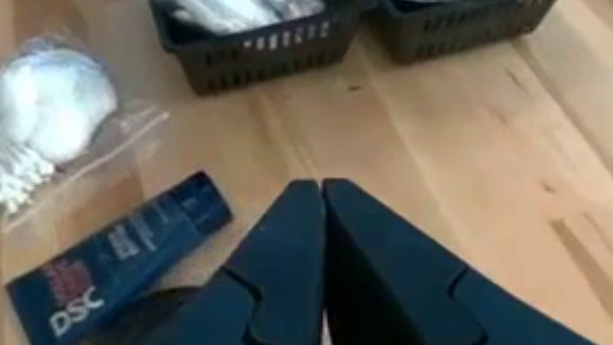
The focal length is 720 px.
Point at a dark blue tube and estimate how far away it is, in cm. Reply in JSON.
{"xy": [69, 293], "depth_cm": 30.5}
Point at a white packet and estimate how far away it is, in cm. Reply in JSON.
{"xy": [45, 121], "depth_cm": 36.2}
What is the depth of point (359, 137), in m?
0.371
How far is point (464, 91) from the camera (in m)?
0.389
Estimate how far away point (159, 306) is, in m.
0.305
